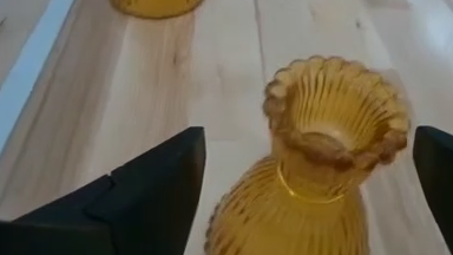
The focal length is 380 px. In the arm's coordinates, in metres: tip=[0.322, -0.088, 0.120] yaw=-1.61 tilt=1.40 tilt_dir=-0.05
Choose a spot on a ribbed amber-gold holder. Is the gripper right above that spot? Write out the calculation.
Ribbed amber-gold holder: pixel (287, 231)
Spot straight below the gripper: (301, 205)
Error right in the picture ≈ -0.003 m
Error up in the picture ≈ 0.001 m
Picture right, in the arm's axes = (cos(yaw), sin(yaw)) = (cos(-1.61), sin(-1.61)) = (-0.039, -0.999)
Picture up, in the arm's axes = (-sin(yaw), cos(yaw)) = (0.999, -0.039)
Move = error right · picture right + error up · picture up = -0.003 · (-0.039, -0.999) + 0.001 · (0.999, -0.039) = (0.001, 0.003) m
Goal = tip + move = (0.322, -0.088) + (0.001, 0.003) = (0.323, -0.085) m
Distance to move = √(0.001² + 0.003²) = 0.003 m
Lined up (within 0.02 m)? 0.003 < 0.02, so yes
